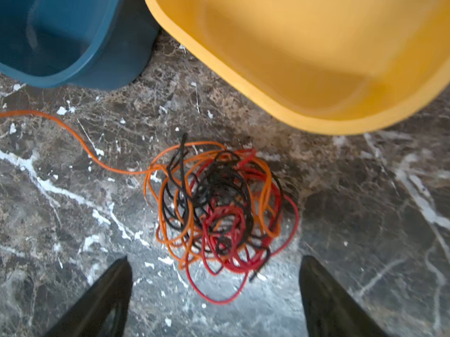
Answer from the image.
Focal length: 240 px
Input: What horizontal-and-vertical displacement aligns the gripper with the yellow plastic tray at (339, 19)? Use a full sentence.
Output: Lining up the fingers on the yellow plastic tray at (339, 19) means moving them 8.5 centimetres right and 8.1 centimetres up.
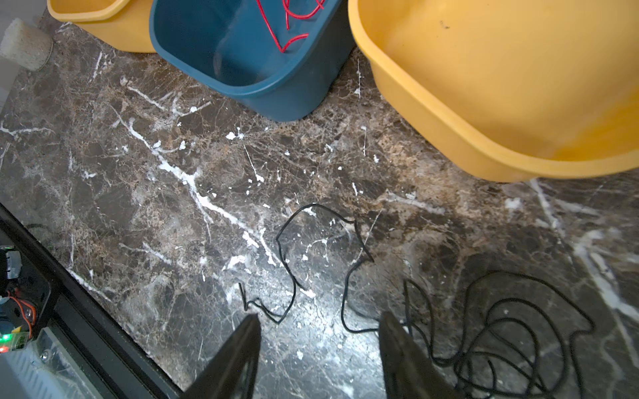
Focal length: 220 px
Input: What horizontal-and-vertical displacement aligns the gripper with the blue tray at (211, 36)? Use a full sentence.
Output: Lining up the fingers on the blue tray at (211, 36) means moving them 10.6 centimetres left and 12.2 centimetres up.
